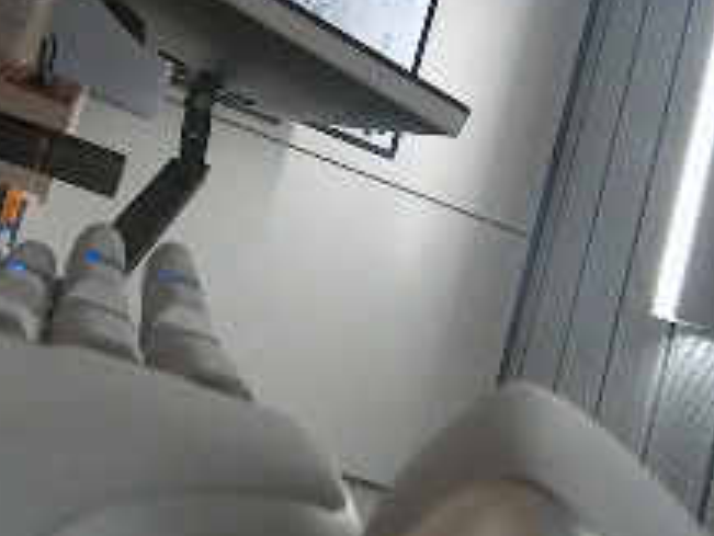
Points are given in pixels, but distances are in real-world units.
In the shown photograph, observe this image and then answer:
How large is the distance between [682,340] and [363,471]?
3.356 ft

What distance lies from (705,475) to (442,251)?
93.8cm

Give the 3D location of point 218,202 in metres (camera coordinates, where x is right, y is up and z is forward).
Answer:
(-0.438, 0.192, 2.223)

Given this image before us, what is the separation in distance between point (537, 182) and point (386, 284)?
614mm

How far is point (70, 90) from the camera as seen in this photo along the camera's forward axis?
98.3 cm

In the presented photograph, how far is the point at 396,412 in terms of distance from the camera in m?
2.474

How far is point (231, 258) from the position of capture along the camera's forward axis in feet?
7.397

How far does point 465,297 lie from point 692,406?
778 millimetres

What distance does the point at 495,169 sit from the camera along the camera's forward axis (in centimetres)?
250.0

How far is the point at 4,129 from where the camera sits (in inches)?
20.27

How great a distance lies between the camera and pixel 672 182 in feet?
6.861

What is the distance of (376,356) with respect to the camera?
243.5cm

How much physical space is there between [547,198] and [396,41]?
778 millimetres

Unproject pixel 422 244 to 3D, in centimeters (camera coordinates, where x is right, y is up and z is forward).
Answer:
(19.8, 8.0, 244.8)

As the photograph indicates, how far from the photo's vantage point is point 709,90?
1.869 m

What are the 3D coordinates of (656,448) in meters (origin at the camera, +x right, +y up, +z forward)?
(0.700, -0.387, 1.957)

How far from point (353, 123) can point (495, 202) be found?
189.4 centimetres

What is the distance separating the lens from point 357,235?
2373 millimetres
